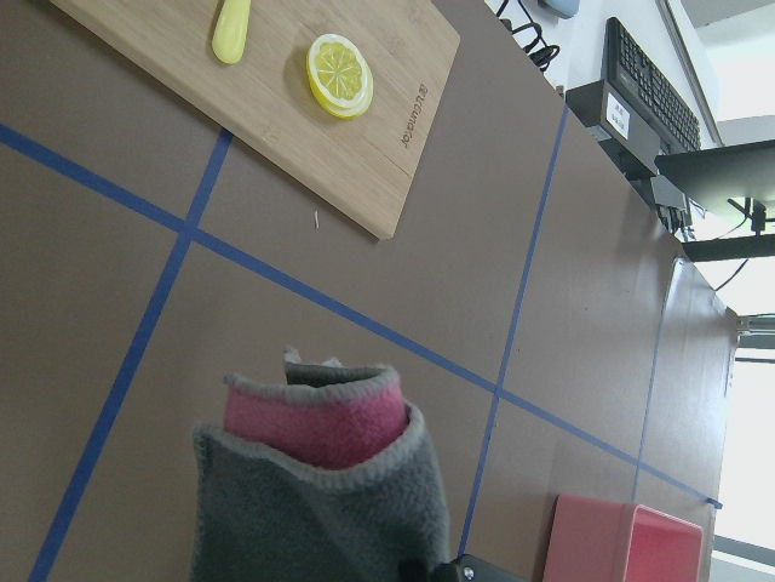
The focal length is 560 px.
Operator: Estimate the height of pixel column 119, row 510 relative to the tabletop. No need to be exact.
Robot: Approx. 0 centimeters.
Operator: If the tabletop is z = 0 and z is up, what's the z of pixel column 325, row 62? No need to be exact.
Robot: Approx. 3 centimeters.
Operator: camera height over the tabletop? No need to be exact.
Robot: Approx. 39 centimeters.
